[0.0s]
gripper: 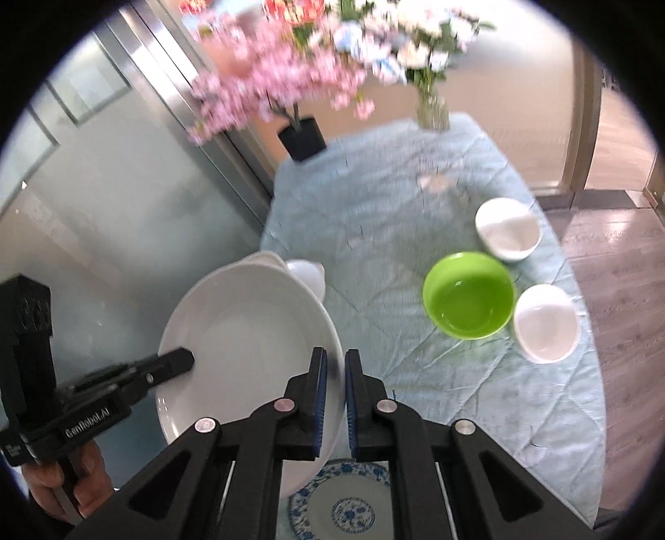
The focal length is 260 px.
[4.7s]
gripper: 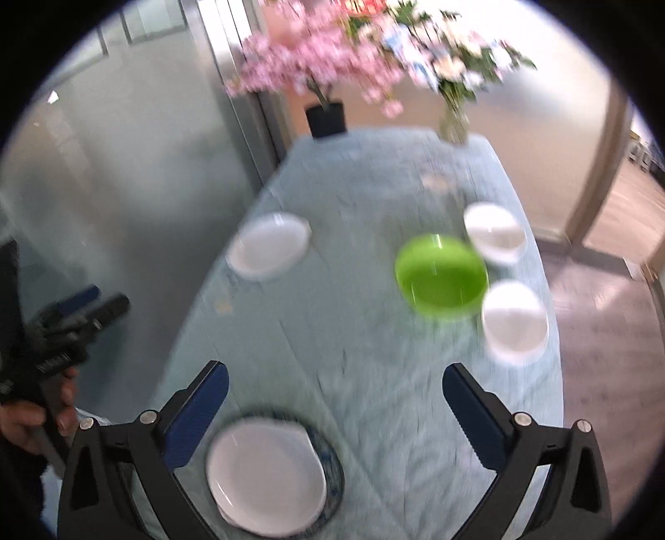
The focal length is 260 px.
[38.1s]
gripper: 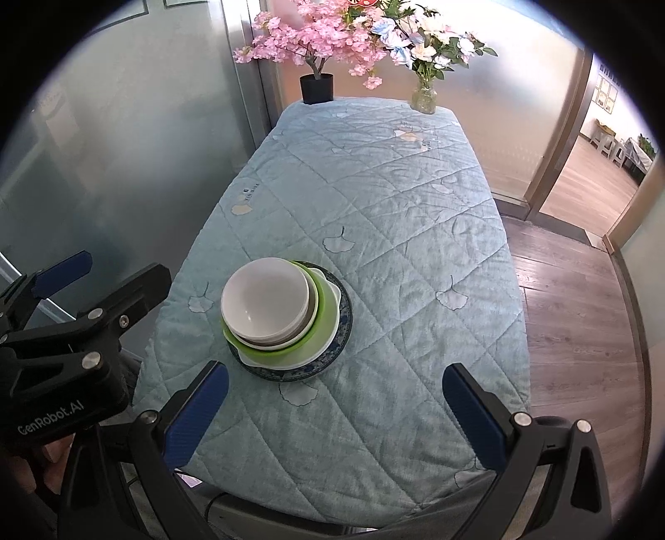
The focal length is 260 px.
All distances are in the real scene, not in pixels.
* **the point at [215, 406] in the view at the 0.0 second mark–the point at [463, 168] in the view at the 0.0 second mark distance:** 598 mm.
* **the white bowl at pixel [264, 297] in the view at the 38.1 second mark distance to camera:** 271 mm.
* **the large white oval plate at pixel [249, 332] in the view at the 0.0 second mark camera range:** 152 mm.
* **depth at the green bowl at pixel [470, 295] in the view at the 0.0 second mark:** 327 mm.
